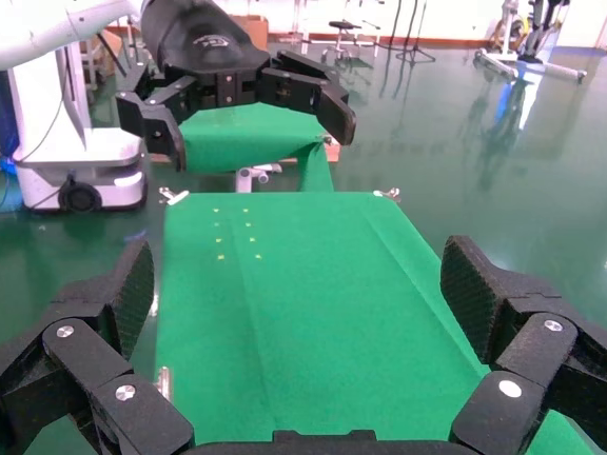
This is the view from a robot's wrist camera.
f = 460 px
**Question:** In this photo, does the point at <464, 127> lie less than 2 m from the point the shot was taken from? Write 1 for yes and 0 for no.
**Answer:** 0

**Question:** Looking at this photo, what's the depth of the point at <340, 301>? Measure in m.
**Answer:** 0.82

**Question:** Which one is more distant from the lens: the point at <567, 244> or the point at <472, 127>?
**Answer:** point at <472, 127>

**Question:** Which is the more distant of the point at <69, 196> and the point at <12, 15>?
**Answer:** point at <69, 196>

